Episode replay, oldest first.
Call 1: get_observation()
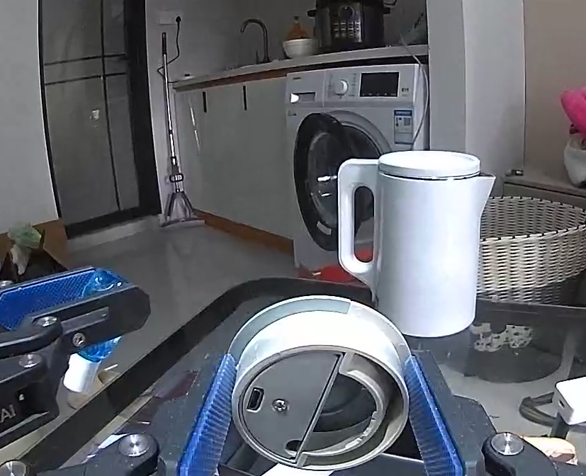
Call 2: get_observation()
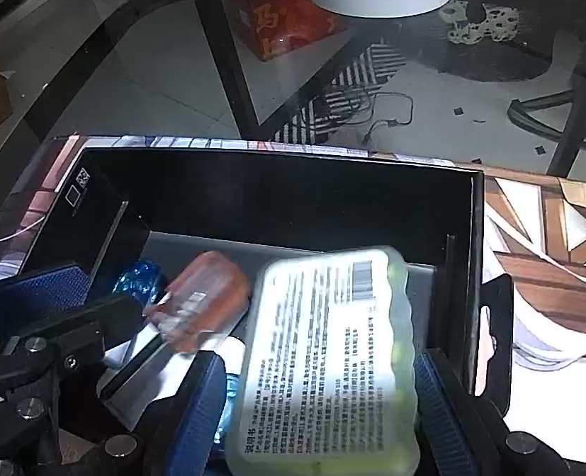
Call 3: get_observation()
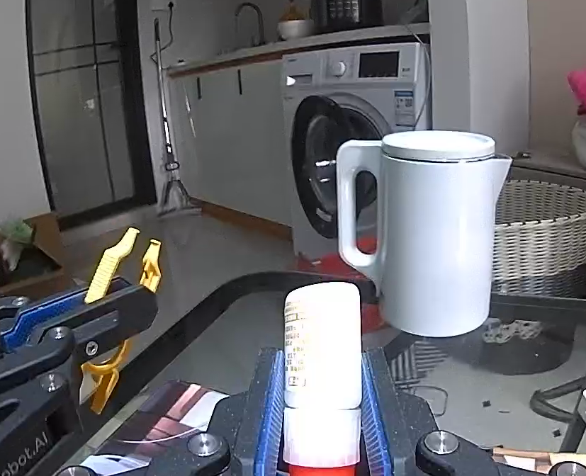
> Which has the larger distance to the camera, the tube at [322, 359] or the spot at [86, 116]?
spot at [86, 116]
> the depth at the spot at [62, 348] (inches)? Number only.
4.5
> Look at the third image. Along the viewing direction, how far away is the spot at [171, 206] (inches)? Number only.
102.7
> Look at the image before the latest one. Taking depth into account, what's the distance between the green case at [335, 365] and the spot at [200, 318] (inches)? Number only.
3.6
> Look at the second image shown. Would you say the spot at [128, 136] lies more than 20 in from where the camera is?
No
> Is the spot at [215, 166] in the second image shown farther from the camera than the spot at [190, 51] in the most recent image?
No
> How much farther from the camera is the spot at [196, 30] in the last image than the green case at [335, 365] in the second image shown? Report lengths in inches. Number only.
92.7
